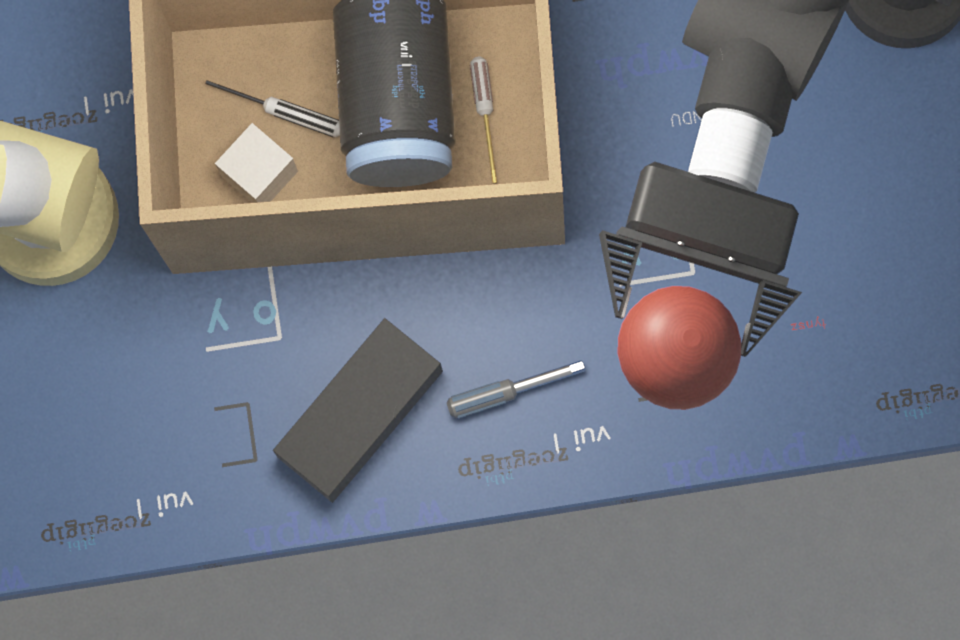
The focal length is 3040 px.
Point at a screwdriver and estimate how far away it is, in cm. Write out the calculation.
Position in the image: (505, 391)
Edges: (448, 409), (583, 365)
Size in pixels = sqrt((583 - 448)^2 + (409 - 365)^2) = 142 px
Actual size: about 10.7 cm
Distance from the camera = focal length * actual size / size in pixels = 3040 * 10.7 / 142 = 229.1 cm
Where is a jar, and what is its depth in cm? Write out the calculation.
Position in the image: (394, 90)
Edges: (338, 95), (451, 88)
Size in pixels = sqrt((451 - 338)^2 + (95 - 88)^2) = 113 px
Actual size: about 8.2 cm
Distance from the camera = focal length * actual size / size in pixels = 3040 * 8.2 / 113 = 220.6 cm
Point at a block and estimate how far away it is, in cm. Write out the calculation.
Position in the image: (358, 410)
Edges: (302, 477), (414, 343)
Size in pixels = sqrt((414 - 302)^2 + (477 - 343)^2) = 175 px
Actual size: about 13.0 cm
Distance from the camera = focal length * actual size / size in pixels = 3040 * 13.0 / 175 = 225.8 cm
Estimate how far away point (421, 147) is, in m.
2.185
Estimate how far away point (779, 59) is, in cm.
193.2
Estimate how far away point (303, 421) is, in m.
2.258
